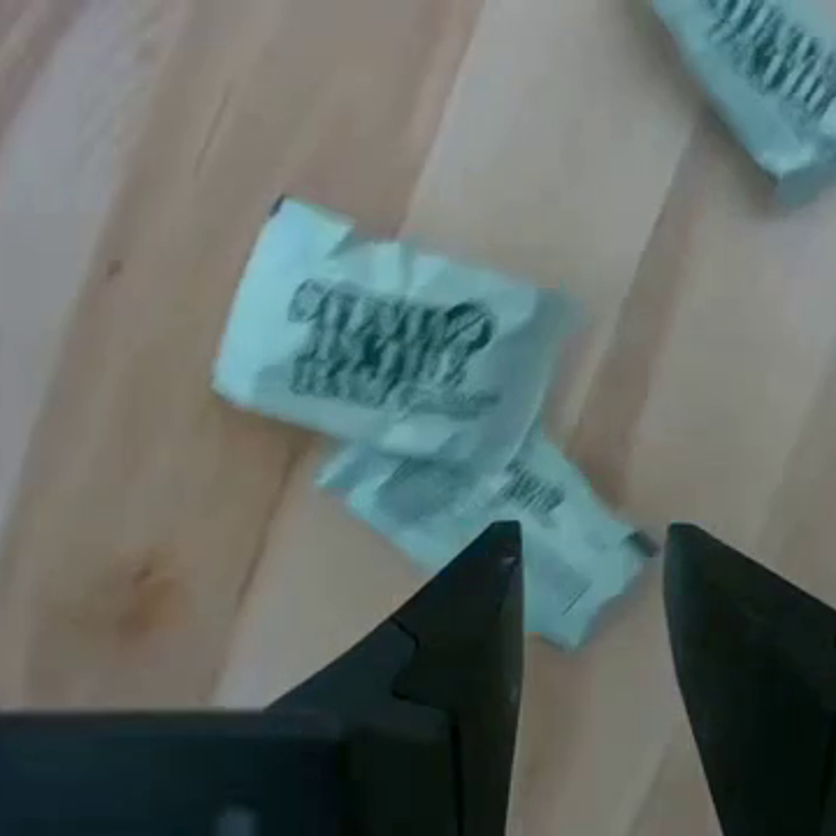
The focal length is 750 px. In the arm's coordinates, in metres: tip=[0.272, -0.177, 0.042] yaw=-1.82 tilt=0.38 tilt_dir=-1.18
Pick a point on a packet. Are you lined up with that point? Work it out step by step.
Packet: pixel (388, 351)
Where the gripper would land: (531, 507)
Error right in the image ≈ -0.026 m
Error up in the image ≈ 0.029 m
Image right, in the arm's axes = (cos(yaw), sin(yaw)) = (cos(-1.82), sin(-1.82)) = (-0.247, -0.969)
Image up, in the arm's axes = (-sin(yaw), cos(yaw)) = (0.969, -0.247)
Move = error right × image right + error up × image up = -0.026 × (-0.247, -0.969) + 0.029 × (0.969, -0.247) = (0.035, 0.018) m
Target = tip + move = (0.272, -0.177) + (0.035, 0.018) = (0.307, -0.159) m
Length of the move = √(0.035² + 0.018²) = 0.039 m
Lined up (within 0.02 m)? 0.039 ≥ 0.02, so no
